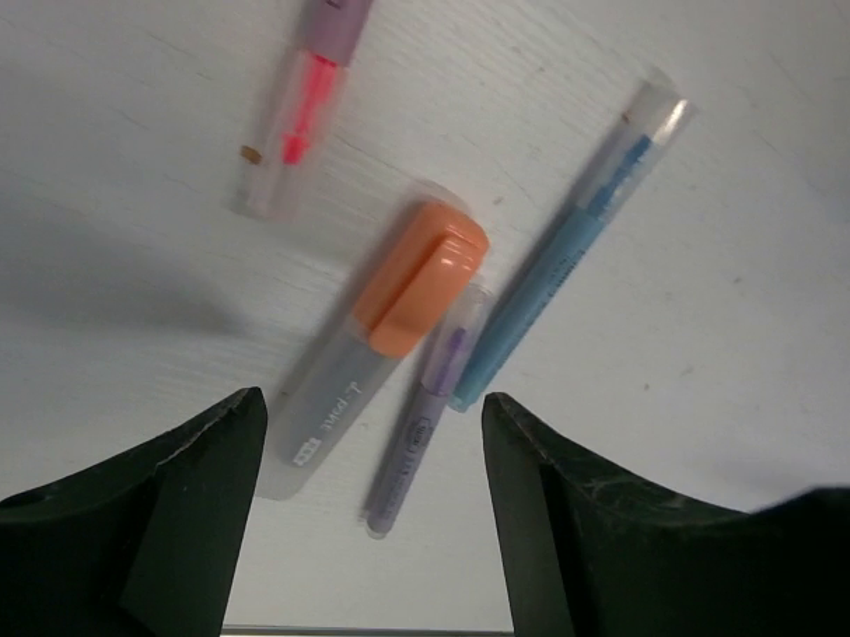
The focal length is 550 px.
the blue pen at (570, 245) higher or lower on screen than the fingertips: higher
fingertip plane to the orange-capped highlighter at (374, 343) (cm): 2.1
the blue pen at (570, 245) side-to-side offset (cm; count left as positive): -6.0
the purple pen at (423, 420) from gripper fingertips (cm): 5.2
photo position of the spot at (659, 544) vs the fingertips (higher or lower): lower
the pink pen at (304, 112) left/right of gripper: left
